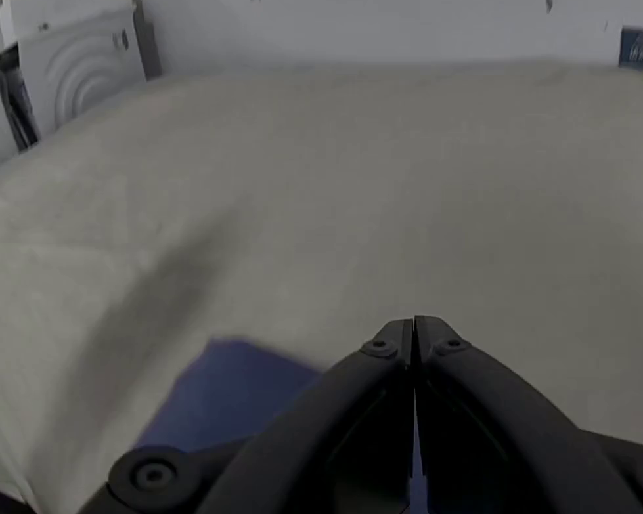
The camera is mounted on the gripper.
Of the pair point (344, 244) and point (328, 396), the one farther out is point (344, 244).
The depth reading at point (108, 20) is 1.164 meters.
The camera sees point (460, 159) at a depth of 0.441 meters.
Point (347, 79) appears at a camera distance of 0.834 meters.
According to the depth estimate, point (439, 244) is 0.337 meters from the camera.
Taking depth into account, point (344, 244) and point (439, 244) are 0.092 meters apart.
